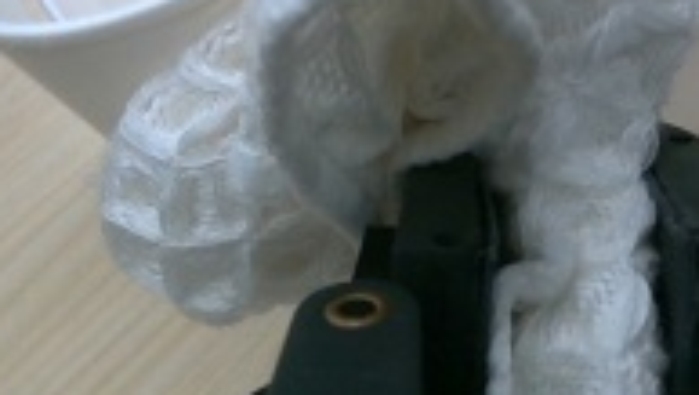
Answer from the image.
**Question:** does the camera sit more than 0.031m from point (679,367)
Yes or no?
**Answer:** yes

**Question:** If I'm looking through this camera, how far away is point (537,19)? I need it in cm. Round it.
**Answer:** 8cm

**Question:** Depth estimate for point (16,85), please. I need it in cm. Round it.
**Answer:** 33cm

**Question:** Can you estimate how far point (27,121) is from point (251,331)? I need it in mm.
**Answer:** 139mm

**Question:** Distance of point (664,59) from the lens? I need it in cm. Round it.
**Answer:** 8cm

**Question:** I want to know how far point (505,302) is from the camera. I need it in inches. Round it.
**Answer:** 3in

